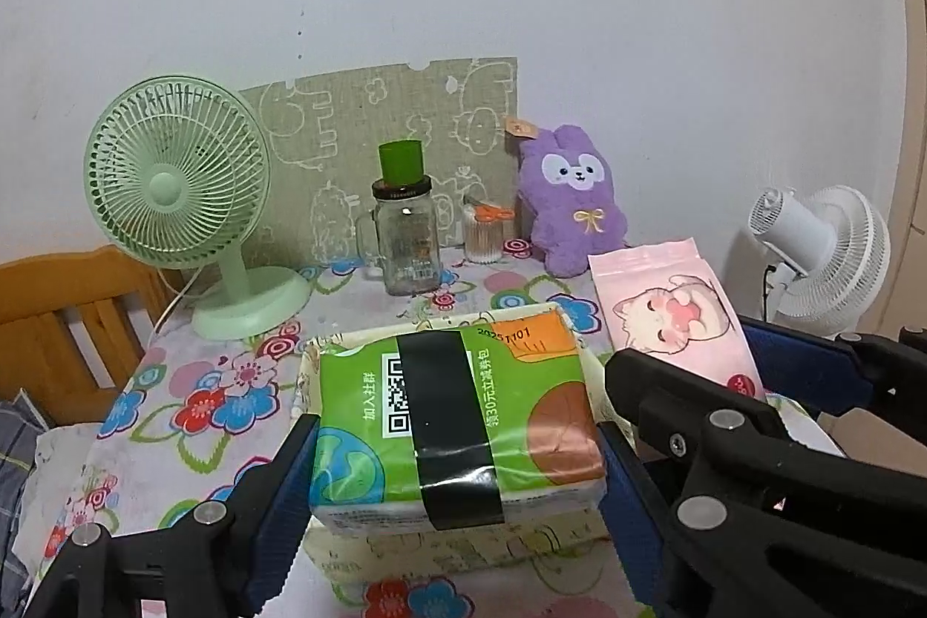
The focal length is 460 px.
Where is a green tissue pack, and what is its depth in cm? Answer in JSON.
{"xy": [451, 424], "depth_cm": 10.8}
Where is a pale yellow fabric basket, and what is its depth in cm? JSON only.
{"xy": [451, 549], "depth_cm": 23.7}
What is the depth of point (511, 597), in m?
0.24
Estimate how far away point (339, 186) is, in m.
0.64
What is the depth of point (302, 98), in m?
0.57
